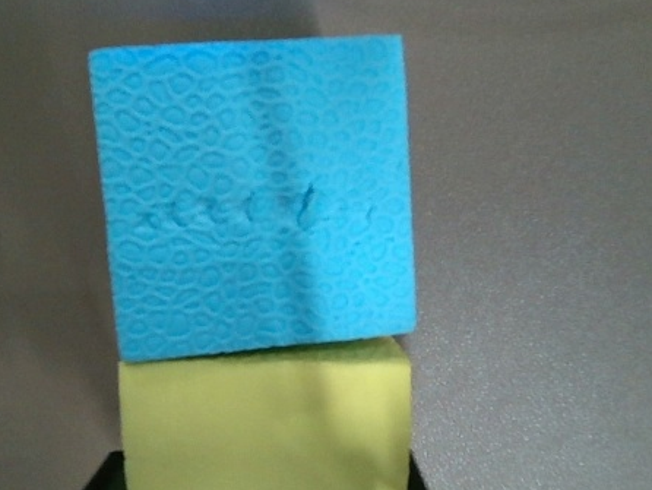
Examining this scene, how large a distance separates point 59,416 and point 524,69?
17.6cm

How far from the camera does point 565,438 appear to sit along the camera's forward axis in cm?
17.8

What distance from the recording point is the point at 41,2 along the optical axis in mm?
163

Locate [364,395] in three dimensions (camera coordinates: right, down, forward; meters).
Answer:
(0.008, 0.031, 0.117)

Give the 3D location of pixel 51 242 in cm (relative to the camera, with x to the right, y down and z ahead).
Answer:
(-8.3, -0.1, 16.7)

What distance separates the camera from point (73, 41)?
16.4cm

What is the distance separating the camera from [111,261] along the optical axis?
0.108 m

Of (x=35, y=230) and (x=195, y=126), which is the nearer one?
(x=195, y=126)

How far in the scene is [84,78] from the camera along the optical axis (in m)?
0.165

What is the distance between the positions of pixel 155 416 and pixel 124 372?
11 millimetres

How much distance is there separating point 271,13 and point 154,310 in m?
0.099

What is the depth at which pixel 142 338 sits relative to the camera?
109mm

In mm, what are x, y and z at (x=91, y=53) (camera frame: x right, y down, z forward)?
(-44, -36, 105)

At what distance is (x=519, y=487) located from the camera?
17.9 cm

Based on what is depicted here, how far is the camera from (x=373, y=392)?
0.117m

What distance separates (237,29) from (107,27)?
3.8 centimetres

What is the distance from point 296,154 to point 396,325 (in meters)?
0.039

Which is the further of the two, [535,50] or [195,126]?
[535,50]

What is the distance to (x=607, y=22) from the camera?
0.168 meters

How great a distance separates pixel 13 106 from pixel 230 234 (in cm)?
10.1
